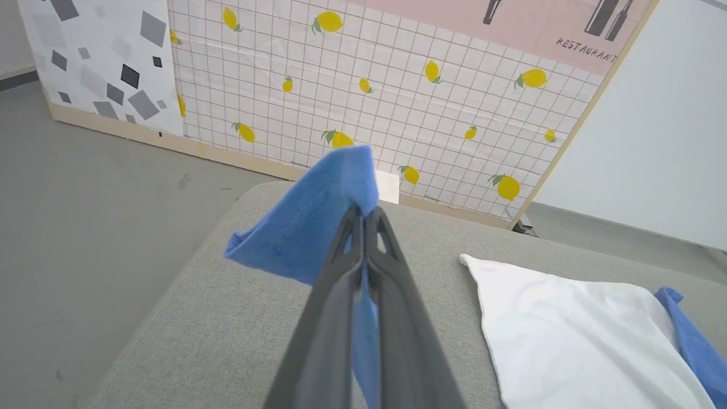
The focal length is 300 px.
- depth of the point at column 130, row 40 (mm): 862
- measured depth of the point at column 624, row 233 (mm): 1290
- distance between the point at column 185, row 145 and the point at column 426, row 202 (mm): 918
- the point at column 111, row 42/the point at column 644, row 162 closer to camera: point at column 111, row 42
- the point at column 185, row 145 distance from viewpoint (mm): 1077
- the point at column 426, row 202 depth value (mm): 1103
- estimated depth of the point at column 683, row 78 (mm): 904
